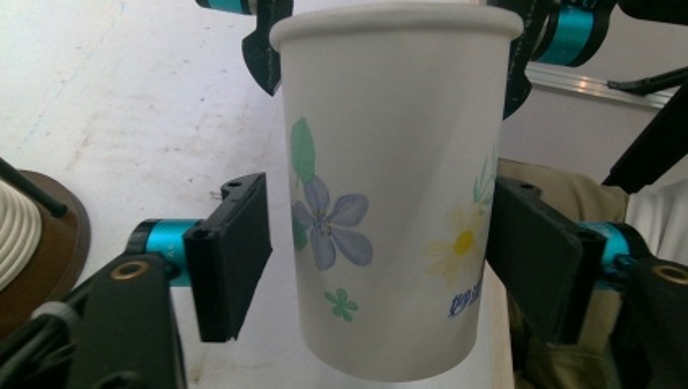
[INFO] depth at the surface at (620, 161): 41.1 centimetres.
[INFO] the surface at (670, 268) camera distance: 6.0 centimetres.
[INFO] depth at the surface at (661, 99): 106.2 centimetres.
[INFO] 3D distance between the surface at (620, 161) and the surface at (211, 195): 45.3 centimetres.
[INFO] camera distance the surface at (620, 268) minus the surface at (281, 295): -12.2 centimetres.
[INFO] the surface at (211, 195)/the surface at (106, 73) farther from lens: The surface at (106, 73).
